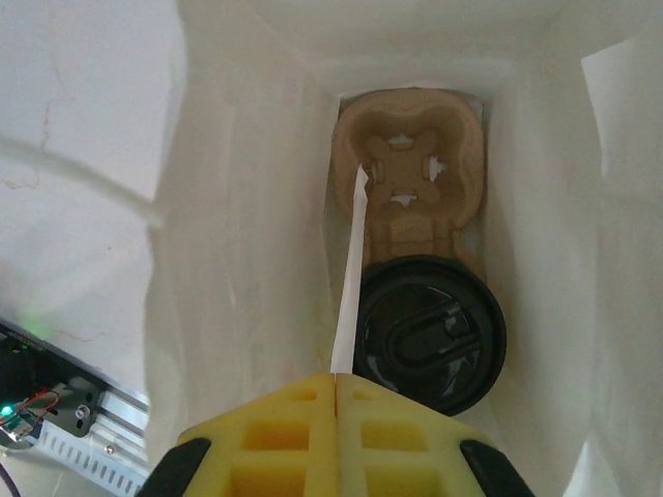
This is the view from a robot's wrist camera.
[request] From the point at column 65, row 174, how far is the cup tray at pixel column 414, row 176 in m?
[reply] 0.335 metres
[request] Check whether the cup tray at pixel column 414, row 176 lies at a greater depth than the coffee cup at pixel column 430, row 337.
[reply] yes
[request] Tell me how far it is between the point at column 621, row 152 and the coffee cup at pixel column 430, row 337. Answer in m.
[reply] 0.124 metres
[request] From this vantage point, how far off is the point at column 621, row 152 in m?
[reply] 0.110 metres
[request] What's the length of the vector from the point at column 165, row 40 to the point at column 595, row 206 in m?
[reply] 0.368 metres
[request] Compute the depth of the point at column 19, row 33 in camera coordinates. Answer in m.
[reply] 0.383 metres
[request] What's the distance to the point at column 595, row 206 from the camera position in m?
[reply] 0.127 metres
[request] I'd like the distance from the camera to the point at column 165, row 40. Answer in m.
[reply] 0.359 metres
